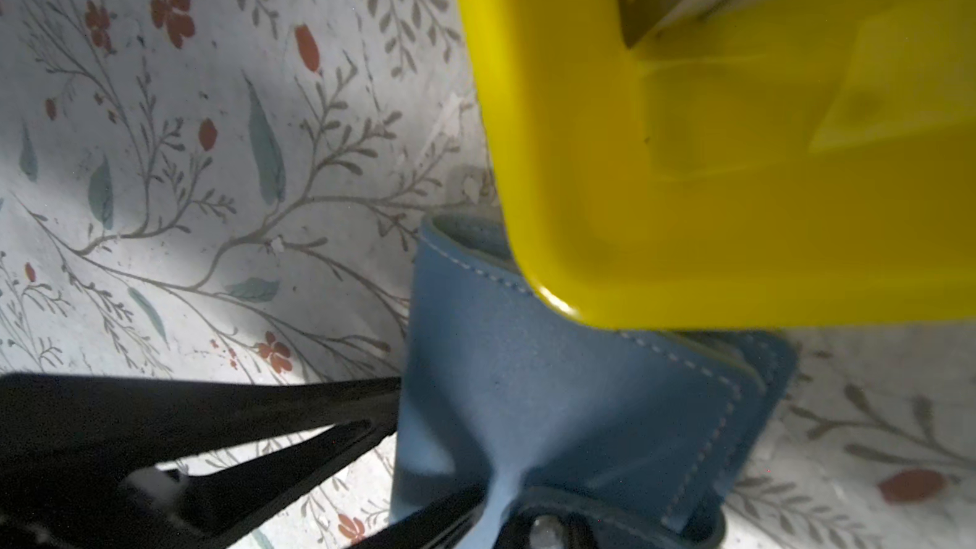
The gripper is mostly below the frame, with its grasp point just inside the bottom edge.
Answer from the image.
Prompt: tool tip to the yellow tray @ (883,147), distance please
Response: 95 millimeters

